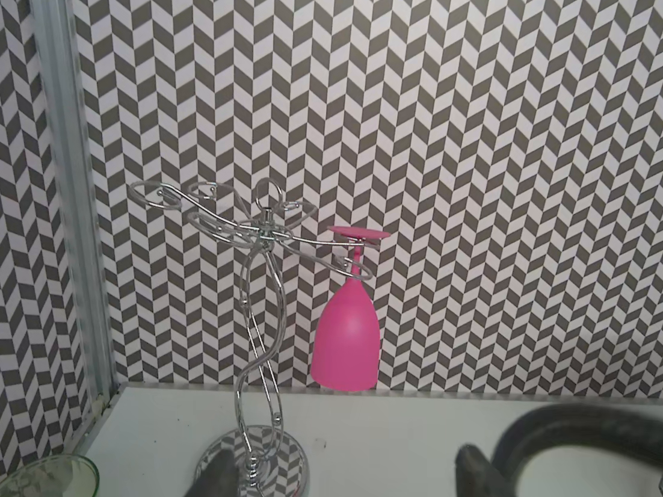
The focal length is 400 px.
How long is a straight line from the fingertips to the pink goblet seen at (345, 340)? About 37.0 centimeters from the pink goblet seen at (345, 340).
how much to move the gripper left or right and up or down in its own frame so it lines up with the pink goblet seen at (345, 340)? To center the pink goblet seen at (345, 340) on the tool axis, the gripper moves 1.9 centimeters right and 22.2 centimeters down.
